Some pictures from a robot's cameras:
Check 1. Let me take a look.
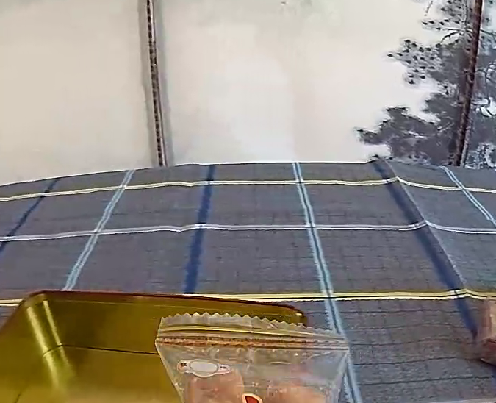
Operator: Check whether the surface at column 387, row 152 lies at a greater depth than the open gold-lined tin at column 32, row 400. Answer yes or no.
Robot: Yes
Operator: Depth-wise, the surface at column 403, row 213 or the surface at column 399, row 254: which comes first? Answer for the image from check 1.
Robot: The surface at column 399, row 254
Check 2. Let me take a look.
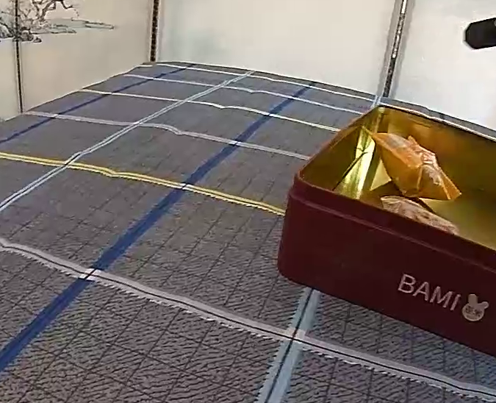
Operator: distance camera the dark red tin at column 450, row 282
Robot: About 186 mm
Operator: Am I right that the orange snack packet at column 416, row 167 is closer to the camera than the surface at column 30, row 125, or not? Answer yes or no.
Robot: Yes
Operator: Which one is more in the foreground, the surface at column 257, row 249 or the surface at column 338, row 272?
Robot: The surface at column 338, row 272
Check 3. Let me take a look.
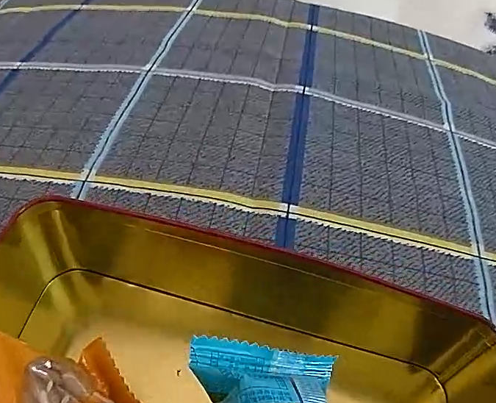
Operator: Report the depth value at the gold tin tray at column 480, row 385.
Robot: About 131 mm
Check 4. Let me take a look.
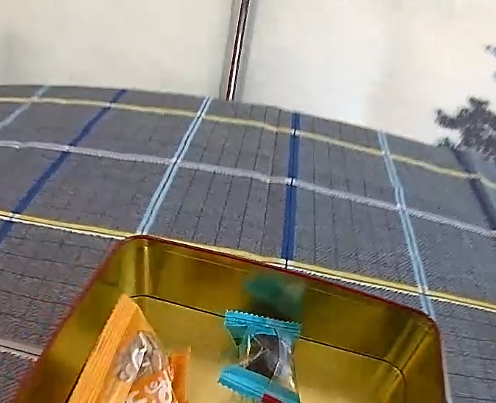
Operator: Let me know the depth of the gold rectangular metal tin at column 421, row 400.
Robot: About 201 mm
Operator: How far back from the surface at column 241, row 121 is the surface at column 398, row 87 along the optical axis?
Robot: About 160 mm
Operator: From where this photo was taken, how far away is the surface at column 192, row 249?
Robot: About 236 mm
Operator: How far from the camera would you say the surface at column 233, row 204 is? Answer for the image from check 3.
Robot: About 222 mm
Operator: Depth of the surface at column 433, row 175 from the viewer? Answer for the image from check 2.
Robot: About 314 mm
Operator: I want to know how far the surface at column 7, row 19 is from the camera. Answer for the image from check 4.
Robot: About 637 mm
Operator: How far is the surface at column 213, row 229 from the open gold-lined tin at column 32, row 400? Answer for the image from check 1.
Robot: About 233 mm
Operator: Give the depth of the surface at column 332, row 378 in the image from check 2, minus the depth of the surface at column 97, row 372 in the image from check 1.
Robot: -94 mm
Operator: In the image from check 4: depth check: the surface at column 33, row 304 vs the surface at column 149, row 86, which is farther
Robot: The surface at column 149, row 86
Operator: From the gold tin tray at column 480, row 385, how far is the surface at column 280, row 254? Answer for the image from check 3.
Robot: About 83 mm
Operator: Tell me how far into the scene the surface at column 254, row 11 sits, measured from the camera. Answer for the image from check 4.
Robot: About 623 mm
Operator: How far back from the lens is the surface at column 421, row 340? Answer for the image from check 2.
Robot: About 194 mm
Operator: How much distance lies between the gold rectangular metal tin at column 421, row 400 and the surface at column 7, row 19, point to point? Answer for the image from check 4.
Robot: About 773 mm
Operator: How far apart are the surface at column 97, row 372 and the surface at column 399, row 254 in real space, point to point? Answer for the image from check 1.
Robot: About 269 mm
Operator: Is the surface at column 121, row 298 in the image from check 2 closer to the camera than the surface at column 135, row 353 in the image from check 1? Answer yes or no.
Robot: Yes
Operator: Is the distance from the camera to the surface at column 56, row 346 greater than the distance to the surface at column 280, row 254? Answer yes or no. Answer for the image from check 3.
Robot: Yes
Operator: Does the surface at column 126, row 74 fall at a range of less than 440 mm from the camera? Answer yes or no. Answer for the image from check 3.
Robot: Yes
